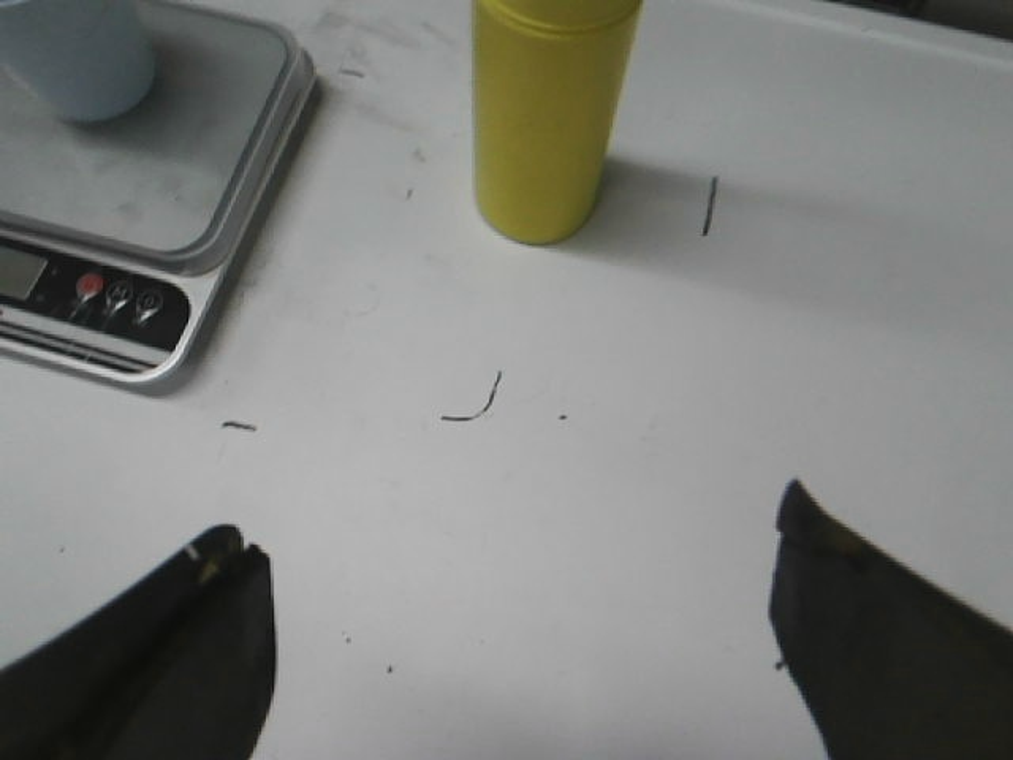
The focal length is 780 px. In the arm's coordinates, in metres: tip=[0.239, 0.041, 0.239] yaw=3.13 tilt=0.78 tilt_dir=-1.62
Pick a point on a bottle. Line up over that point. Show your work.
Bottle: pixel (550, 56)
Going straight down, the gripper lands at: (505, 663)
Gap right in the picture: about 0.019 m
Gap up in the picture: about 0.193 m
Picture right, in the arm's axes = (cos(yaw), sin(yaw)) = (cos(3.13), sin(3.13)) = (-1.000, 0.012)
Picture up, in the arm's axes = (-sin(yaw), cos(yaw)) = (-0.012, -1.000)
Move = gap right * picture right + gap up * picture up = 0.019 * (-1.000, 0.012) + 0.193 * (-0.012, -1.000) = (-0.021, -0.193) m
New position = tip + move = (0.239, 0.041) + (-0.021, -0.193) = (0.218, -0.152) m
Distance to move = sqrt((-0.021)^2 + (-0.193)^2) = 0.194 m
Lined up to begin with (within 0.02 m)? 0.194 >= 0.02, so no
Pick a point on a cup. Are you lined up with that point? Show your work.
Cup: pixel (83, 54)
Going straight down, the gripper lands at: (505, 663)
Gap right in the picture: about -0.173 m
Gap up in the picture: about 0.235 m
Picture right, in the arm's axes = (cos(yaw), sin(yaw)) = (cos(3.13), sin(3.13)) = (-1.000, 0.012)
Picture up, in the arm's axes = (-sin(yaw), cos(yaw)) = (-0.012, -1.000)
Move = gap right * picture right + gap up * picture up = -0.173 * (-1.000, 0.012) + 0.235 * (-0.012, -1.000) = (0.170, -0.237) m
New position = tip + move = (0.239, 0.041) + (0.170, -0.237) = (0.409, -0.196) m
Distance to move = sqrt(0.170^2 + (-0.237)^2) = 0.292 m
Lined up (within 0.02 m)? 0.292 >= 0.02, so no
